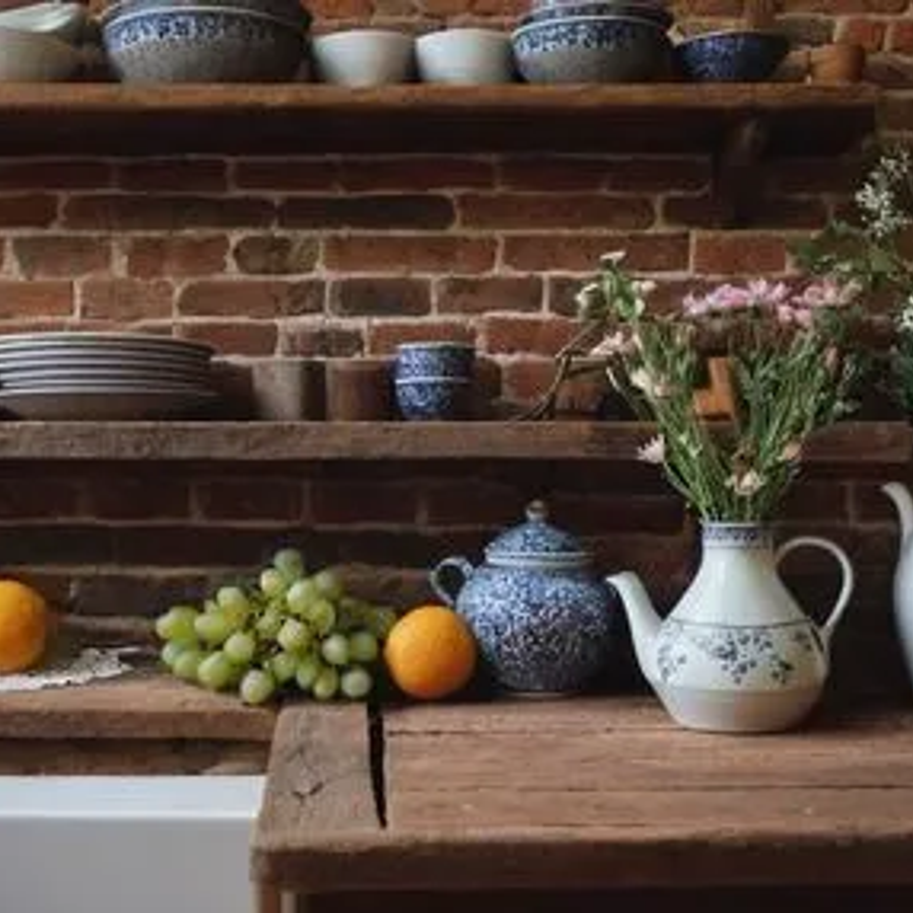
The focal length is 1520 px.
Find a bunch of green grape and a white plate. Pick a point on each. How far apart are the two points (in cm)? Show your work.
Bunch of green grape: at (279, 636), depth ≈ 128.6 cm
White plate: at (97, 403), depth ≈ 131.9 cm
Offset across the image ≈ 25.6 cm
Depth offset = 131.9 - 128.6 = 3.3 cm
Straight-line distance = √(offset across the image² + depth offset²) = √(25.6² + 3.3²) = 25.8 cm
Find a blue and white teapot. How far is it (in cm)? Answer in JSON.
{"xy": [534, 608], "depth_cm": 128.8}
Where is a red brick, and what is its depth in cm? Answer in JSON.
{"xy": [164, 212], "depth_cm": 150.1}
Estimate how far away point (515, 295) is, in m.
1.50
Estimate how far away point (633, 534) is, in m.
1.50
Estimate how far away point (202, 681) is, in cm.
130.6
